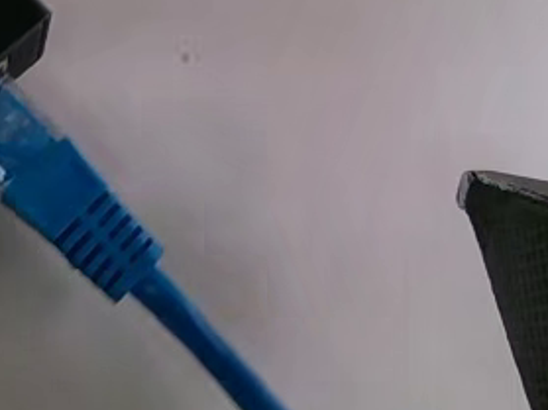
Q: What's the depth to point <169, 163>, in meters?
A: 0.117 m
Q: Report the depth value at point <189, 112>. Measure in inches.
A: 4.7 in
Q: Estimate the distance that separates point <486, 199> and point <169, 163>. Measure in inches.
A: 1.7 in
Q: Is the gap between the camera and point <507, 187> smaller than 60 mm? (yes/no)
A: no
